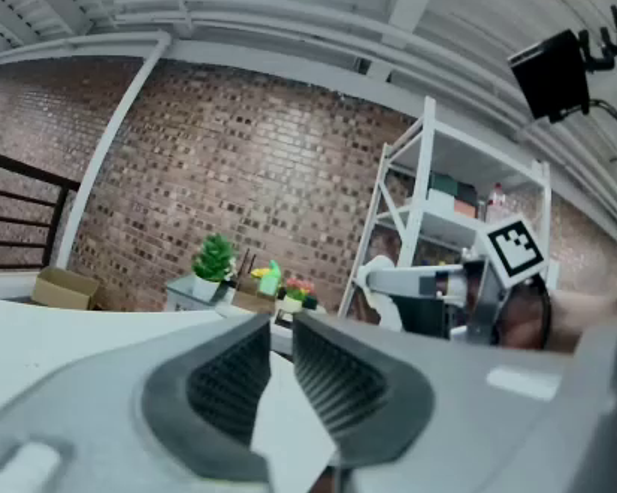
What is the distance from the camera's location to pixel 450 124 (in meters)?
1.64

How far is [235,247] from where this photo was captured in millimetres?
1420

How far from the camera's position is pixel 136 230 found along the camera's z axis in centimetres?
132.4

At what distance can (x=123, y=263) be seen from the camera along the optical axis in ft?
4.31

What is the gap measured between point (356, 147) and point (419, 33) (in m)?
1.08

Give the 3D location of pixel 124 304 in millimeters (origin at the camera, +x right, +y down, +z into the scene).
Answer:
(-1292, 486, 1321)

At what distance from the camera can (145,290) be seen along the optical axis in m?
1.34

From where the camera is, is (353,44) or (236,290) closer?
(236,290)

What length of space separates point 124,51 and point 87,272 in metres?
2.15

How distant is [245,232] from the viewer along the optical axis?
4.682 feet

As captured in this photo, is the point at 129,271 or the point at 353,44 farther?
the point at 129,271

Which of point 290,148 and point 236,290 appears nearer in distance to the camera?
point 236,290

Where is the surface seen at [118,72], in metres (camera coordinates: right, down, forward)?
(-1.742, -1.562, 1.213)

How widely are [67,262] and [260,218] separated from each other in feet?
5.10

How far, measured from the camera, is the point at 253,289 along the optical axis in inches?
41.13

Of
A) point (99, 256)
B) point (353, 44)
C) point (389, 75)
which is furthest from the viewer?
point (389, 75)

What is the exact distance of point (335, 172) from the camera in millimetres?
1493

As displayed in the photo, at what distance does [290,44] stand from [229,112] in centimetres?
92.8

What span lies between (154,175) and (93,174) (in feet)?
1.64

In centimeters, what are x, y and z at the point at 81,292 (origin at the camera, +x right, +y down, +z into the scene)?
(-159.5, 43.0, 116.0)

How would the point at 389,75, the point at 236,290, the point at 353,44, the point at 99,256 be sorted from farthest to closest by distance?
the point at 389,75
the point at 99,256
the point at 353,44
the point at 236,290

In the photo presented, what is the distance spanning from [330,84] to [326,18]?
571 millimetres

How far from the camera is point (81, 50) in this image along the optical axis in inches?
42.75
